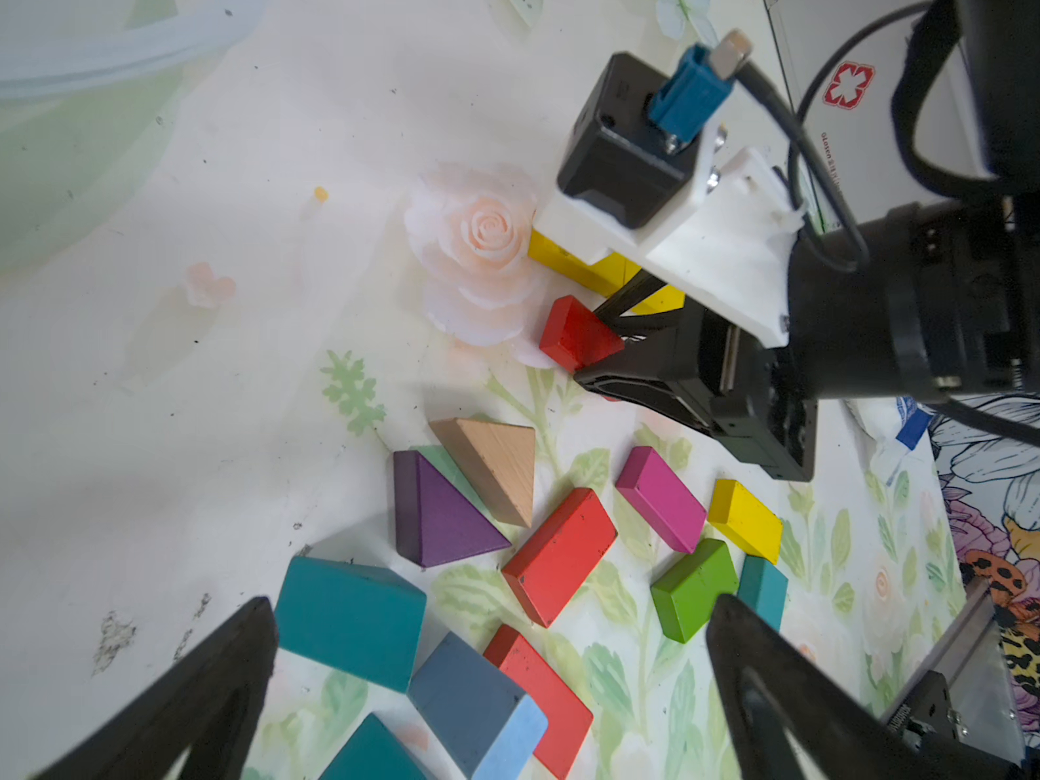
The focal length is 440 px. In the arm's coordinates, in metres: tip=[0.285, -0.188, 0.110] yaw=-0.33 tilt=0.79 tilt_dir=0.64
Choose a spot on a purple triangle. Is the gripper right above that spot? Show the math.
Purple triangle: at (440, 525)
Spot straight below the gripper: (373, 540)
Gap right in the image ≈ 0.018 m
Gap up in the image ≈ 0.008 m
Image right, in the arm's axes = (cos(yaw), sin(yaw)) = (cos(-0.33), sin(-0.33)) = (0.946, -0.324)
Image up, in the arm's axes = (-sin(yaw), cos(yaw)) = (0.324, 0.946)
Move = gap right · image right + gap up · image up = 0.018 · (0.946, -0.324) + 0.008 · (0.324, 0.946) = (0.020, 0.002) m
New position = tip + move = (0.285, -0.188) + (0.020, 0.002) = (0.305, -0.186) m
Distance to move = √(0.020² + 0.002²) = 0.02010 m
Lined up (within 0.02 m)? 0.02010 ≥ 0.02, so no
